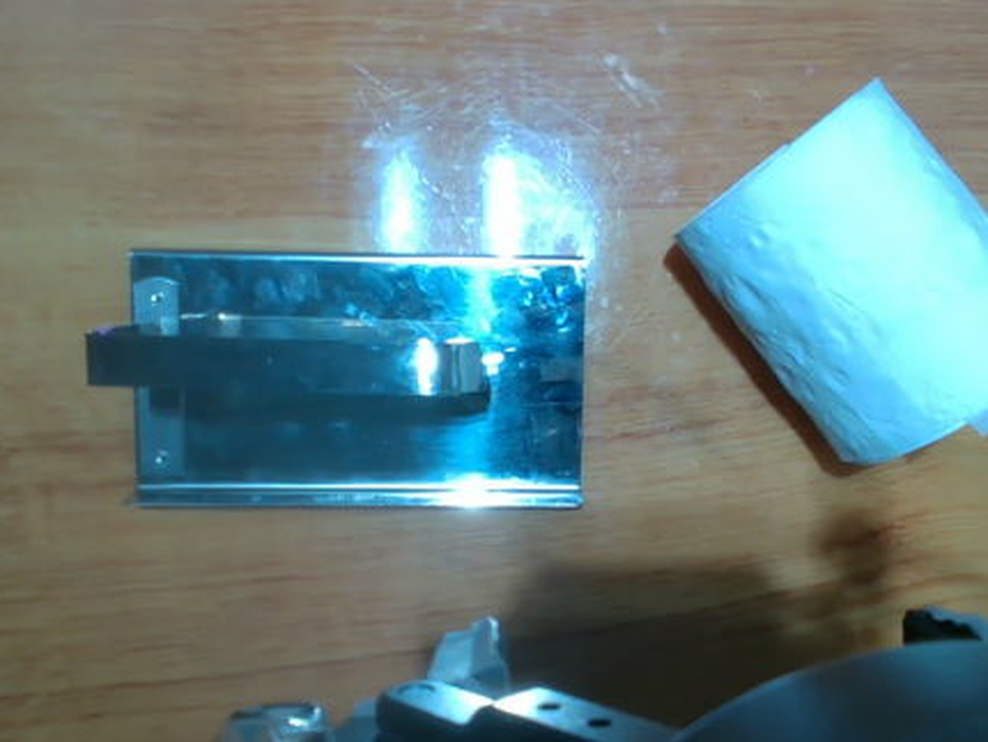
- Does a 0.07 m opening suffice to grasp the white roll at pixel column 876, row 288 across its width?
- no
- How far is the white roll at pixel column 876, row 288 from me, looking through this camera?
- 339 mm
